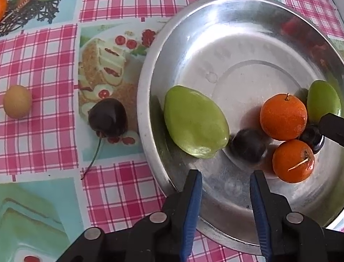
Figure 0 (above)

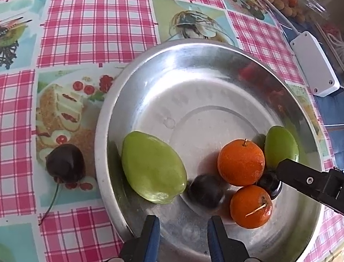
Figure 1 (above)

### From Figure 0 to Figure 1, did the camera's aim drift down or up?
up

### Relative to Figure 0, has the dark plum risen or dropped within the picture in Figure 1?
dropped

